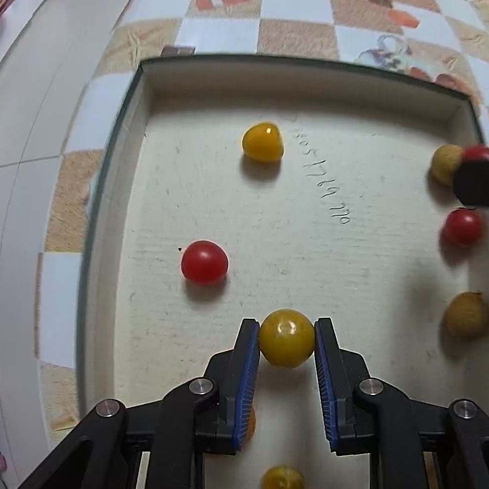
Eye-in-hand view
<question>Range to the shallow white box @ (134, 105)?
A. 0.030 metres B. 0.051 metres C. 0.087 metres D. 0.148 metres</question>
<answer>D. 0.148 metres</answer>
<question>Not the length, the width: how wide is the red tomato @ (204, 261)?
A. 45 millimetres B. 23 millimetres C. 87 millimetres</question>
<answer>B. 23 millimetres</answer>
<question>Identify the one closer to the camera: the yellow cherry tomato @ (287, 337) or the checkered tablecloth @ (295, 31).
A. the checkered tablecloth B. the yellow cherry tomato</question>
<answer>B. the yellow cherry tomato</answer>
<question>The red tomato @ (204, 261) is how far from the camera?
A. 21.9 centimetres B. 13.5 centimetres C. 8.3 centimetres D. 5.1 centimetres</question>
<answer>B. 13.5 centimetres</answer>
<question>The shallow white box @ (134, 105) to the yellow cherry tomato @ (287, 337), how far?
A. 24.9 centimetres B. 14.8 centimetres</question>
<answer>B. 14.8 centimetres</answer>
